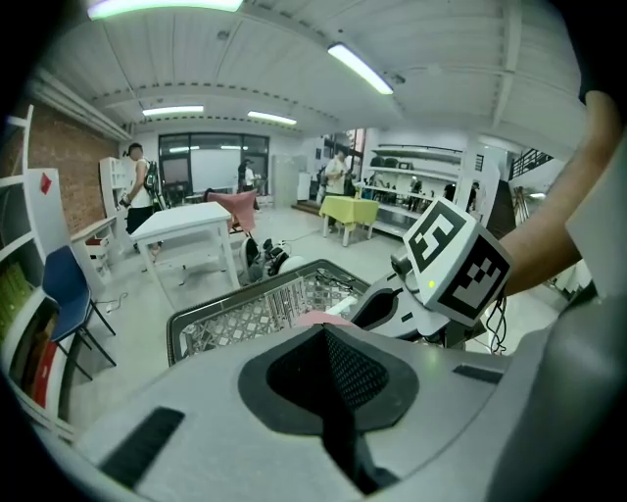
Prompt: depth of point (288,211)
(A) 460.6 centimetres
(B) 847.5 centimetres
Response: (A) 460.6 centimetres

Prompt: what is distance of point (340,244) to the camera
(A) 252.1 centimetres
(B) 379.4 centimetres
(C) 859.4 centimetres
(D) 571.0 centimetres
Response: (A) 252.1 centimetres

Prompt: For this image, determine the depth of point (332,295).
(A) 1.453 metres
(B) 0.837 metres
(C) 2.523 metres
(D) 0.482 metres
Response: (D) 0.482 metres

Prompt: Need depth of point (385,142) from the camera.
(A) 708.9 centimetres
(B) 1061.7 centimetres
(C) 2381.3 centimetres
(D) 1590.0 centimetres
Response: (A) 708.9 centimetres

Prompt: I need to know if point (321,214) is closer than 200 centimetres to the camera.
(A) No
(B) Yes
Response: (A) No

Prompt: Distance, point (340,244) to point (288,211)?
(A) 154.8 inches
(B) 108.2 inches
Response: (B) 108.2 inches

